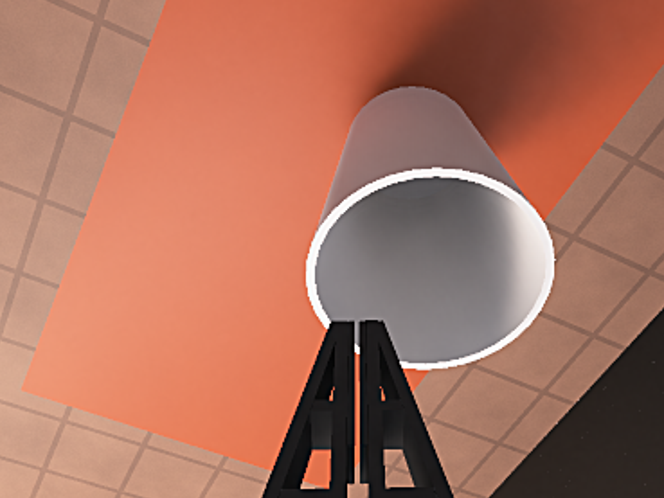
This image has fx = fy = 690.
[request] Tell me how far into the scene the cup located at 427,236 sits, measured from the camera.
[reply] About 0.319 metres.
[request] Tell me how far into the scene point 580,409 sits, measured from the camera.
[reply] About 0.946 metres.
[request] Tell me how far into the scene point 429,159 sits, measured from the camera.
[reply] About 0.225 metres.
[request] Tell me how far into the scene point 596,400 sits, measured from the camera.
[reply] About 0.921 metres.
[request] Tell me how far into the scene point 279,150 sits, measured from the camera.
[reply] About 0.334 metres.
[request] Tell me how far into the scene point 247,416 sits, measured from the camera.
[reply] About 0.439 metres.
